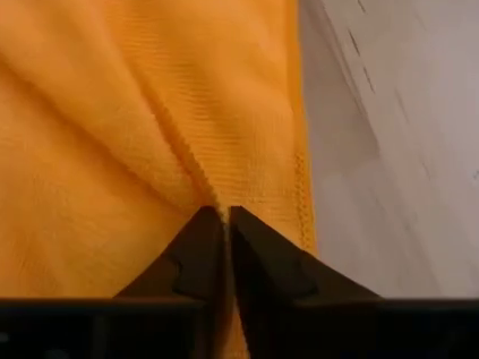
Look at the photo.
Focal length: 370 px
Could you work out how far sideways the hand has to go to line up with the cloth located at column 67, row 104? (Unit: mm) Looks like 50 mm left.
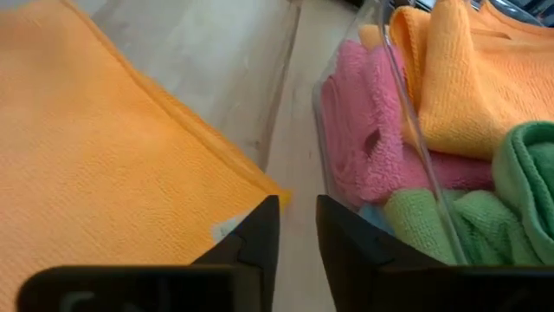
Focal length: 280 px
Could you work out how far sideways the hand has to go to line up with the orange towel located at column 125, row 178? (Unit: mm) Looks like 88 mm left.
